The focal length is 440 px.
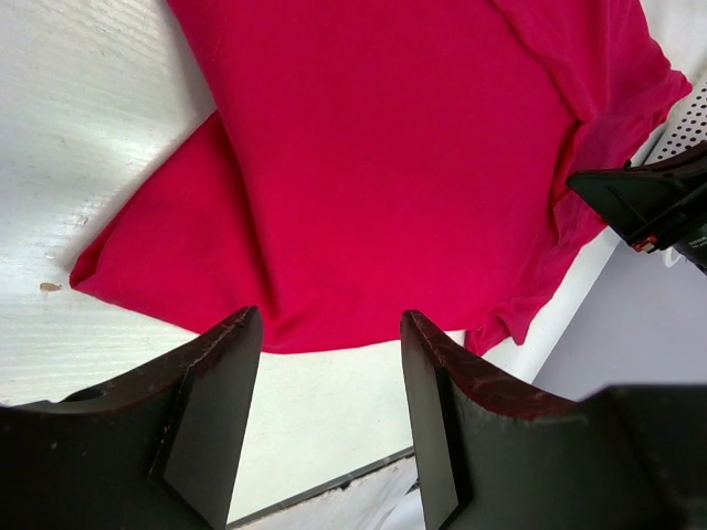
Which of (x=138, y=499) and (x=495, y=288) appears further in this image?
(x=495, y=288)

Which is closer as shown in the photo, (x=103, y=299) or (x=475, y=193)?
(x=103, y=299)

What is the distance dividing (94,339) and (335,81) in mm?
161

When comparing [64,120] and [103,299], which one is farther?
[103,299]

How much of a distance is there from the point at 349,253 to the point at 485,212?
0.15m

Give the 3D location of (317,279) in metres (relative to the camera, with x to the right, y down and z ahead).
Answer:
(-0.017, 0.007, 0.266)

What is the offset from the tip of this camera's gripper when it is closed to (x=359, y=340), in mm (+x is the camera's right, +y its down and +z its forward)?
(16, 38, 184)

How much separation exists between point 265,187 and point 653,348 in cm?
84.9

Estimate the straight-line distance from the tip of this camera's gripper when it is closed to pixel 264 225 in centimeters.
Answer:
8.1

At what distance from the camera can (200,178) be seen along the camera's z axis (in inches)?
7.18

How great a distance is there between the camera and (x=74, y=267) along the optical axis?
168mm

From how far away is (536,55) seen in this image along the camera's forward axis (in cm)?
30.1

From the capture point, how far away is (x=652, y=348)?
0.78 metres

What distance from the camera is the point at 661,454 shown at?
0.03 m

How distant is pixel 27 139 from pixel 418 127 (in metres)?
0.20

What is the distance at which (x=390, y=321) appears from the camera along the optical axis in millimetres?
352

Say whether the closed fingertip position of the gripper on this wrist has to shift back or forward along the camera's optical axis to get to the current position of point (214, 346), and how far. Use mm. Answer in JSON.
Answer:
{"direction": "back", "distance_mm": 45}

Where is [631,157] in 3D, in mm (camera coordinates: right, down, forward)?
(370, -145, 555)

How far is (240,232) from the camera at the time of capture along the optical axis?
208mm

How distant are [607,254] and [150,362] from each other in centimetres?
84.2

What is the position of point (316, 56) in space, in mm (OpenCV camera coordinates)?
(-13, -94, 191)

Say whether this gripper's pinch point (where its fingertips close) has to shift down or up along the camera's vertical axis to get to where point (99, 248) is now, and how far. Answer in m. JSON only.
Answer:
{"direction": "up", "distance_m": 0.025}

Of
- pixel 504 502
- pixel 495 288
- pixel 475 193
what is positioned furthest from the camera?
pixel 495 288

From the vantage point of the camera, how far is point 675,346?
0.76 metres

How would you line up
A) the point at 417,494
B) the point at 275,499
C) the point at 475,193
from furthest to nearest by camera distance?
1. the point at 417,494
2. the point at 275,499
3. the point at 475,193

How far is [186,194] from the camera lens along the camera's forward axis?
0.18 m

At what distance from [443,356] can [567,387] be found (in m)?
0.90
